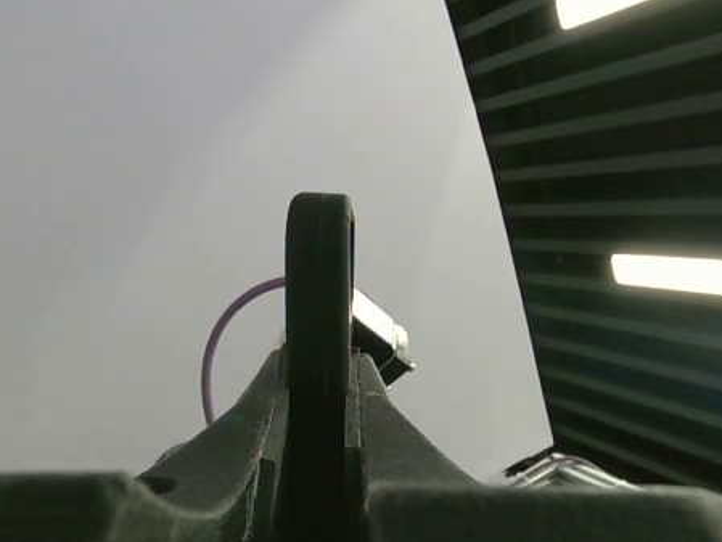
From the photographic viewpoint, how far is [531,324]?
124.23 inches

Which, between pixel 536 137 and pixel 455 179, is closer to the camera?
pixel 455 179

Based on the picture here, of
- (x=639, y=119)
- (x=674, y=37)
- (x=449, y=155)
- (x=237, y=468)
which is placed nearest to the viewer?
(x=237, y=468)

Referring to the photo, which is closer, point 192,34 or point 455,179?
point 192,34

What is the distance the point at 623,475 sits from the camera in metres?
2.82

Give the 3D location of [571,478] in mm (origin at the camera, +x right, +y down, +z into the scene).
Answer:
(326, 322, 968)

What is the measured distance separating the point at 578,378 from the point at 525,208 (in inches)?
31.74

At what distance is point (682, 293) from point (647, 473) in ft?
3.08

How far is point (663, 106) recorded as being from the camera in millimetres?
2046

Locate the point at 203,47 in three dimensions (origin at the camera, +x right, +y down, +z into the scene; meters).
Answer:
(-0.190, -0.269, 0.761)

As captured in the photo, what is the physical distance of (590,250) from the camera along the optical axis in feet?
8.36

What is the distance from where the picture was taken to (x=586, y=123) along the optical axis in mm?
2372

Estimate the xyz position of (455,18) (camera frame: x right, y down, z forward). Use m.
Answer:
(0.421, -1.120, 2.823)

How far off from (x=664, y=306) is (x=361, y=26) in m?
1.94

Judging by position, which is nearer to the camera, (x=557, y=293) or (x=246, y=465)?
(x=246, y=465)

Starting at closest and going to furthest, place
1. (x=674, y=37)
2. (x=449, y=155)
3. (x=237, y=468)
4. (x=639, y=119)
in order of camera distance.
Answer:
(x=237, y=468) < (x=449, y=155) < (x=674, y=37) < (x=639, y=119)

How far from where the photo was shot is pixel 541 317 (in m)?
3.00

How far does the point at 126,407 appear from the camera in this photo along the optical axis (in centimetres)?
74.0

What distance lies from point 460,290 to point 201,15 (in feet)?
1.67

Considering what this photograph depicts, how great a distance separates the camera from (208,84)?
0.77m

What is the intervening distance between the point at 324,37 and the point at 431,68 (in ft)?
0.54

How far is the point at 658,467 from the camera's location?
2.65 metres

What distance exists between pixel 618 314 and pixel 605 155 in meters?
0.65
